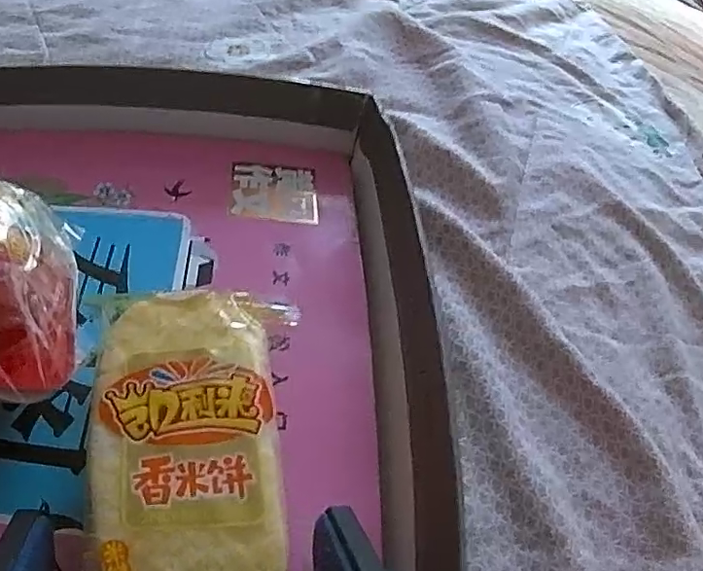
what depth is the yellow rice cake packet seen at 190,457 at
A: 17.2 cm
B: 11.0 cm
C: 42.1 cm
D: 26.9 cm
Answer: B
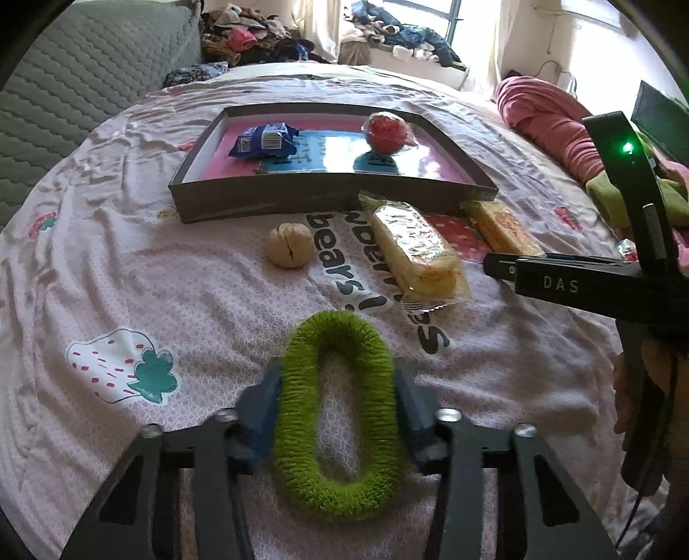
what depth is the spot at 395,277 at
A: 9.0 cm
B: 28.9 cm
C: 16.1 cm
D: 5.0 cm
Answer: C
